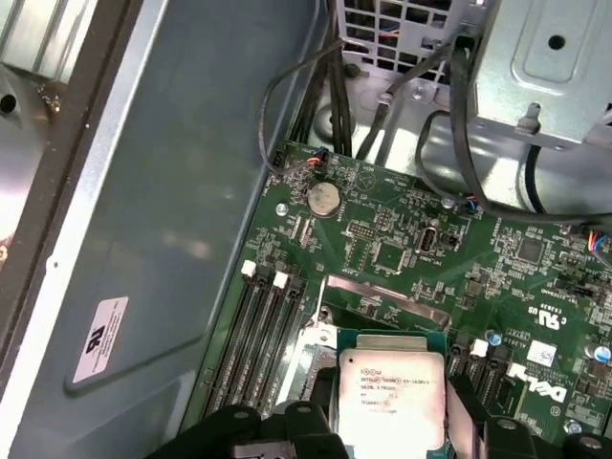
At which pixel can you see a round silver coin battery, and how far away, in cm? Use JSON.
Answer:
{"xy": [323, 199], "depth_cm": 22.9}

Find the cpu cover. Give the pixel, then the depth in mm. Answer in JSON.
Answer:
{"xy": [384, 295], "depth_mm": 225}

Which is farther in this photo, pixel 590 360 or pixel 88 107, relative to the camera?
pixel 590 360

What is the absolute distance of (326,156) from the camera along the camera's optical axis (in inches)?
8.77

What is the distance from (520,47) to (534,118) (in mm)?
28

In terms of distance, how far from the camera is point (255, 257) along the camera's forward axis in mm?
239

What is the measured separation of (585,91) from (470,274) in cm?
10.9

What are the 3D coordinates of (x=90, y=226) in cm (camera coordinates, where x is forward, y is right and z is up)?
(9.5, -5.4, 0.3)

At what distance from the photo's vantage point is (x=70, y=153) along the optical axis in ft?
0.31

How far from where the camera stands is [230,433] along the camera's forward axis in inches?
4.03

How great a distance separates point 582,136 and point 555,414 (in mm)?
154

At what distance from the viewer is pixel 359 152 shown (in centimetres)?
24.5

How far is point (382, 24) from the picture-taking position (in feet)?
0.65

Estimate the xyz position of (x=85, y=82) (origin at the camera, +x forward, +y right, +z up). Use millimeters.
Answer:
(95, -55, 39)

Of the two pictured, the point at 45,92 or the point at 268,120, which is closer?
the point at 268,120

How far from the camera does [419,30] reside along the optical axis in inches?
7.59

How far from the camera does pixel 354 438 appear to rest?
0.14m

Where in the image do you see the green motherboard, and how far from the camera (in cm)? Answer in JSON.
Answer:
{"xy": [402, 239], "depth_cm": 22.5}

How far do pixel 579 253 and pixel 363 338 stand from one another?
0.475 feet

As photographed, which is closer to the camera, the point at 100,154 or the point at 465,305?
the point at 100,154
